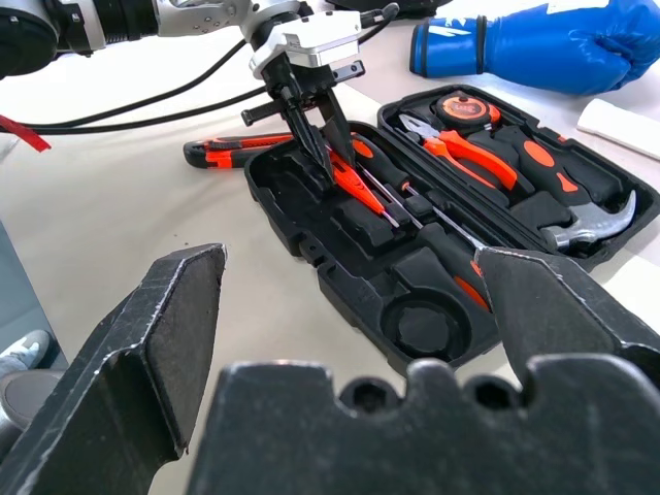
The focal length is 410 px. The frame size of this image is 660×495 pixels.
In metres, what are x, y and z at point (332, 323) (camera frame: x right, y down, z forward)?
(0.005, 0.052, 0.274)

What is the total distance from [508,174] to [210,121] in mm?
301

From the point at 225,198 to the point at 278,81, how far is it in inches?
4.32

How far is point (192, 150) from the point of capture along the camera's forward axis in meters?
0.377

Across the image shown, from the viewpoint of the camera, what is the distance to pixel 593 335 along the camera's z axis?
0.061 m

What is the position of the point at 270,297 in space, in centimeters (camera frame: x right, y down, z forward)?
(-3.9, 3.6, 28.8)

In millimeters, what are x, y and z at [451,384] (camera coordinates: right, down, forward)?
(16, 17, 50)

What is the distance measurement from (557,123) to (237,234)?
33.3 cm

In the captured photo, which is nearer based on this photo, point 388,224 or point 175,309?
point 175,309

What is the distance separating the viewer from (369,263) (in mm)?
292

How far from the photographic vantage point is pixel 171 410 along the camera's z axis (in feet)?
0.210

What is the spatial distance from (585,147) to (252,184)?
0.976ft

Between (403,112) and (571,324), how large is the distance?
373mm

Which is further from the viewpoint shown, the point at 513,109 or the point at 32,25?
the point at 513,109

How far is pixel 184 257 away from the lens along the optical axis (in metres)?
0.080

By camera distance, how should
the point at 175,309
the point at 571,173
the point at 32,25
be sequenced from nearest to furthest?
the point at 175,309 < the point at 32,25 < the point at 571,173

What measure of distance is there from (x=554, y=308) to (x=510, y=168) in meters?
0.311

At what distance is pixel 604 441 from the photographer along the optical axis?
43 mm

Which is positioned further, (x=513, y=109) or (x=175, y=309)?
(x=513, y=109)

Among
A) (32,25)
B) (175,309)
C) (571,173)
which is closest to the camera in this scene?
(175,309)

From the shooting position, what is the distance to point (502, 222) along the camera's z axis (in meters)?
0.297

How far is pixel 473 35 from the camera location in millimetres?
438

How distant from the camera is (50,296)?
0.944ft
